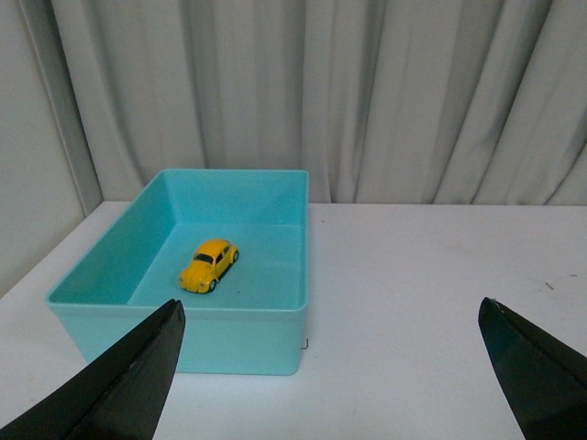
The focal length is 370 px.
Q1. Is the toy at (x=216, y=254)'s width bigger than 6.4 cm? Write 1 for yes and 0 for no.
A1. 0

Q2. How long is the toy at (x=216, y=254), in centimeters? Answer in a sentence.
A2. That's around 8.3 cm.

